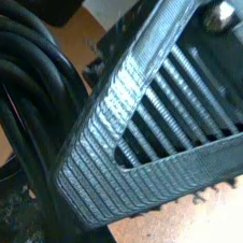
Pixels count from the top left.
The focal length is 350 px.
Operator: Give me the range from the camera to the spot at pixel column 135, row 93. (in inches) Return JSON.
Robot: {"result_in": 3.2}
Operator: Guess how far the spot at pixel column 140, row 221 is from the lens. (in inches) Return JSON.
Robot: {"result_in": 18.4}
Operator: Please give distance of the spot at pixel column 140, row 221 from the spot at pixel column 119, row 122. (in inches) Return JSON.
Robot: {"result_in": 16.1}
